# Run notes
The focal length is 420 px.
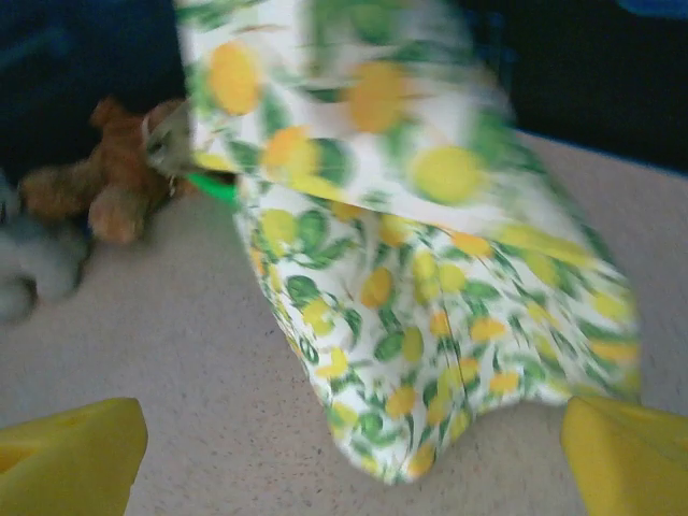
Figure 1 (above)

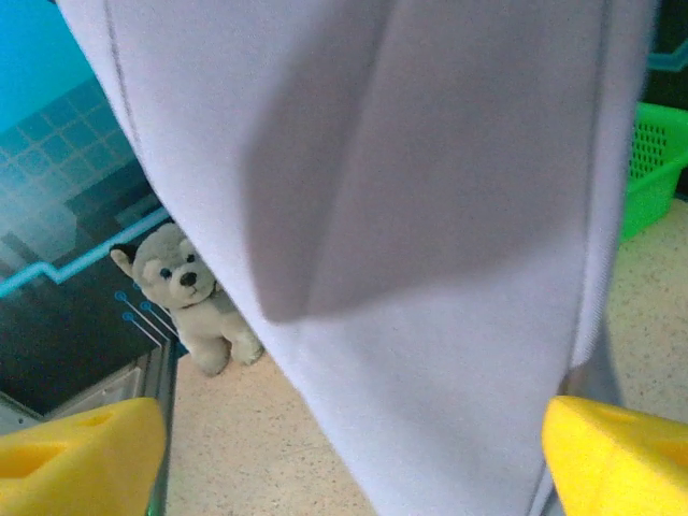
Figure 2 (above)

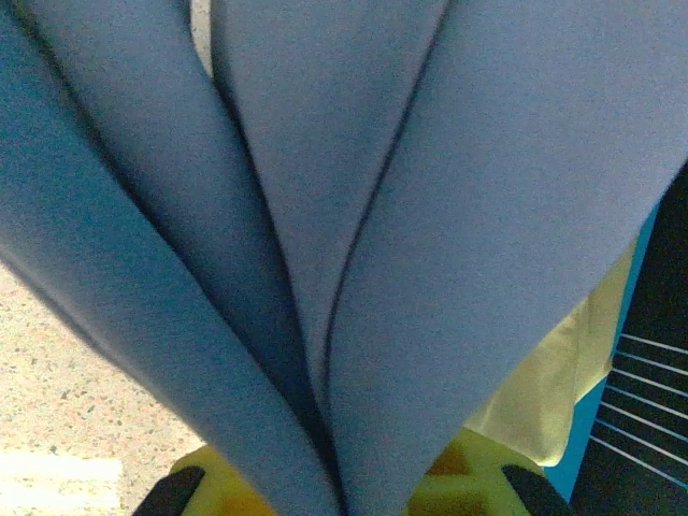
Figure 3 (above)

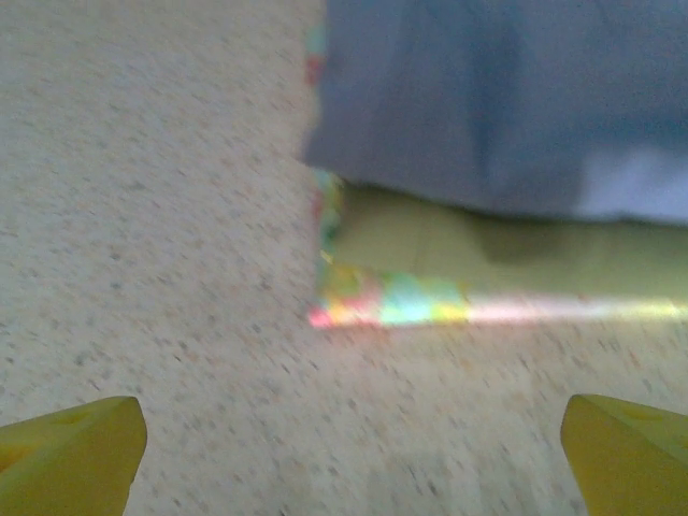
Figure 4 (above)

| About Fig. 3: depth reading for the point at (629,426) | 40.4 cm |
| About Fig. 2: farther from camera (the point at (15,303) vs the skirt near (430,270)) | The point at (15,303) |
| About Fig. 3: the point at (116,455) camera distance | 25.1 cm |
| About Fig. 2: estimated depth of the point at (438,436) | 11.9 cm |
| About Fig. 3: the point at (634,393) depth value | 40.8 cm |
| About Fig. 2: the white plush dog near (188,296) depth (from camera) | 53.7 cm |
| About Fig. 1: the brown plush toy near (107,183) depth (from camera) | 58.0 cm |
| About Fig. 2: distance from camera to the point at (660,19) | 42.2 cm |
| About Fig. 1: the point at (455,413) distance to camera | 29.0 cm |
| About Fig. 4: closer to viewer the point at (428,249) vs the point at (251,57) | The point at (428,249) |
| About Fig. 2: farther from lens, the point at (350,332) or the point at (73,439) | The point at (350,332) |
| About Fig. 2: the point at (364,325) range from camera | 10.9 cm |
